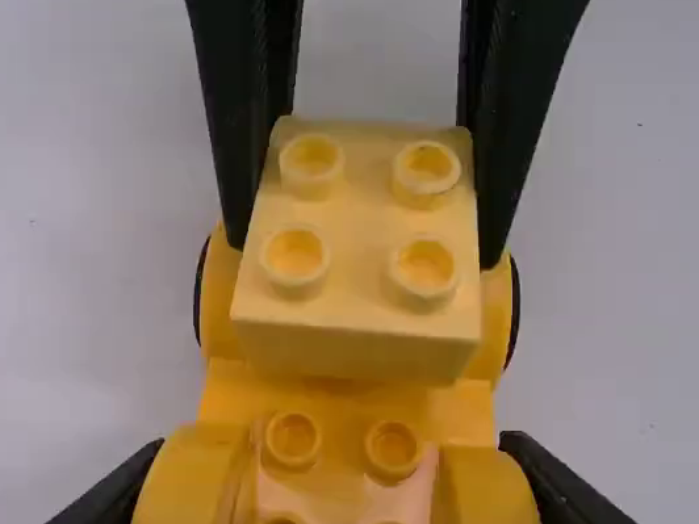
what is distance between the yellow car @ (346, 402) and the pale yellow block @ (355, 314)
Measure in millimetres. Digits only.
27
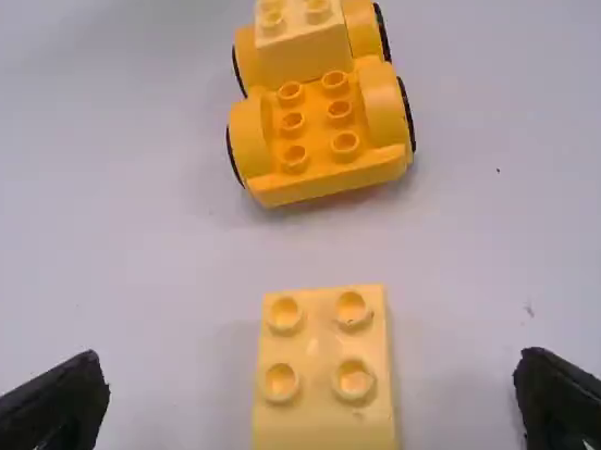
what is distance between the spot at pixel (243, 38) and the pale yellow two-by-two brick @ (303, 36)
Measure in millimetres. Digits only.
34
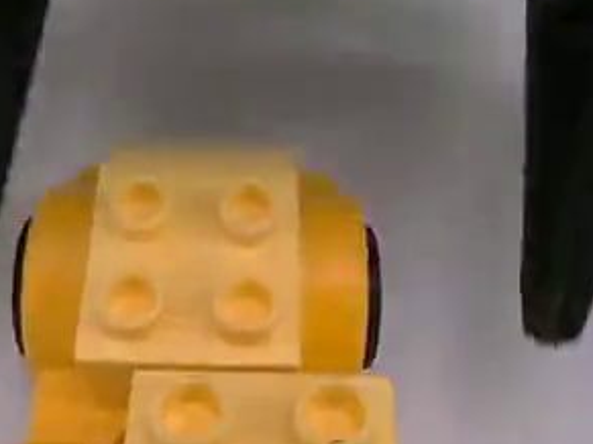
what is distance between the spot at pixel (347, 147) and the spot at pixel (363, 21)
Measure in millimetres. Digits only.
41
